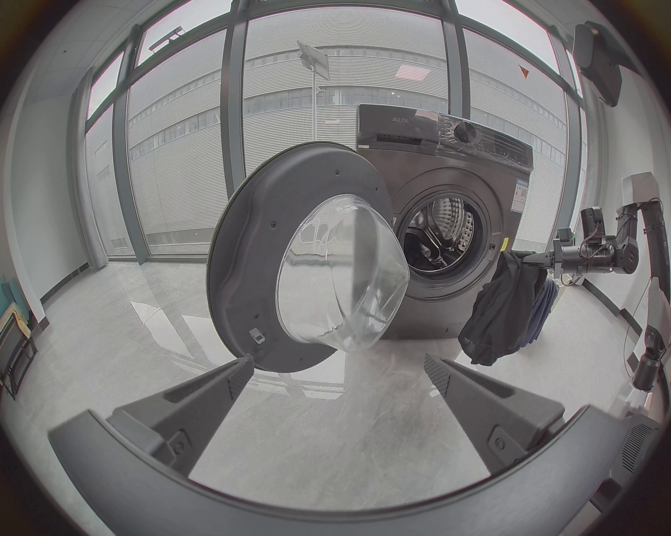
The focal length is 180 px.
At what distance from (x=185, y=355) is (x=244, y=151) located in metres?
1.301

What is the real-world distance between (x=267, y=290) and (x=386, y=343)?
2.185 feet

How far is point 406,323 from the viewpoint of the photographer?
68.2cm

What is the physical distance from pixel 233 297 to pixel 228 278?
23 millimetres

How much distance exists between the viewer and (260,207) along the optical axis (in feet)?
0.614

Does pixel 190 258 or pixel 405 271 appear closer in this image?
pixel 405 271

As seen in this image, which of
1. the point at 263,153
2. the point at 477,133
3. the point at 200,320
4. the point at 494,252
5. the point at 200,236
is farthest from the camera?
the point at 200,236

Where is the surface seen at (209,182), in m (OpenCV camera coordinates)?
(-0.920, -0.631, 1.100)

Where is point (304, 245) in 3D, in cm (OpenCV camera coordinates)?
(-4.1, -3.1, 24.5)

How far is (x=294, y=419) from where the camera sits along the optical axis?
0.461 metres

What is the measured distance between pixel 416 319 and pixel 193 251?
1.705m

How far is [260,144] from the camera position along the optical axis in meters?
1.064

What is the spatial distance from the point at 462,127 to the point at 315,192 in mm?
460

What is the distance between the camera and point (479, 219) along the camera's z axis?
18.50 inches

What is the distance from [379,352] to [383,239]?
0.540 metres

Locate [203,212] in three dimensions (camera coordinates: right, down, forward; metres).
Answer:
(-1.042, -0.438, 1.217)

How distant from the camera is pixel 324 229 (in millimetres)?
252

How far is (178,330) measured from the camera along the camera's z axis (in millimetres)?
708

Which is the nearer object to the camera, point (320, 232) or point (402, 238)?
point (320, 232)

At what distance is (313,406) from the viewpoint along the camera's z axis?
19.89 inches

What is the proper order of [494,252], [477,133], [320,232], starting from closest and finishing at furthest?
[320,232] < [477,133] < [494,252]

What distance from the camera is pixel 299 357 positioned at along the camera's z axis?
1.062 ft
